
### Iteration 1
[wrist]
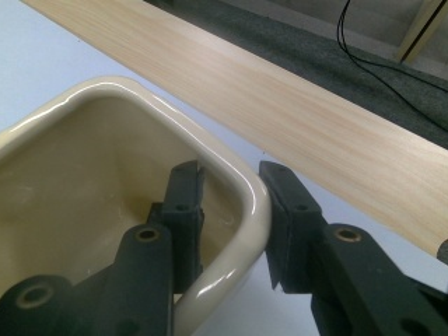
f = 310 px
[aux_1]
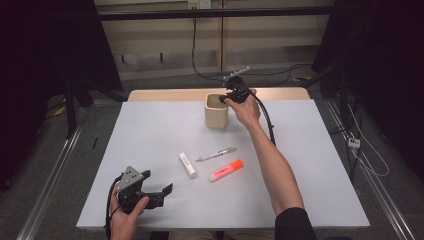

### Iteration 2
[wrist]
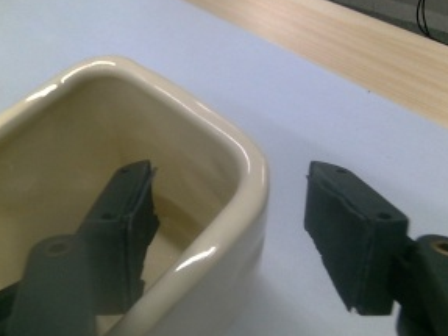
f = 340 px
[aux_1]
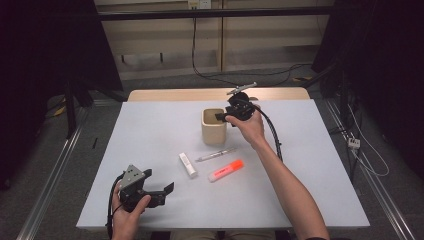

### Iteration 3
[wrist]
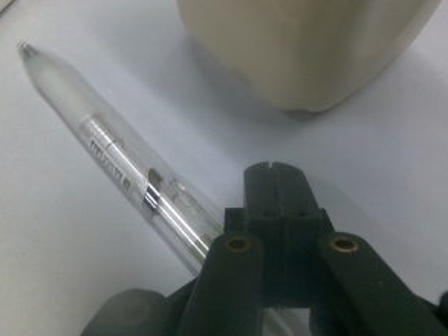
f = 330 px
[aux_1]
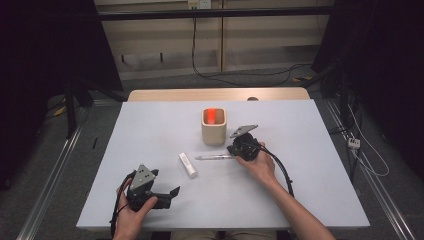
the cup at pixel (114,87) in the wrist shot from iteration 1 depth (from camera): 8.5 centimetres
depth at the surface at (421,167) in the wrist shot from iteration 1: 24.4 centimetres
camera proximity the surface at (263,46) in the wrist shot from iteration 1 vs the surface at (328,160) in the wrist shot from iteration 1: the surface at (328,160) in the wrist shot from iteration 1
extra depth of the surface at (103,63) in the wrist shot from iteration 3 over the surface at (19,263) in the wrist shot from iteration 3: 3.6 centimetres
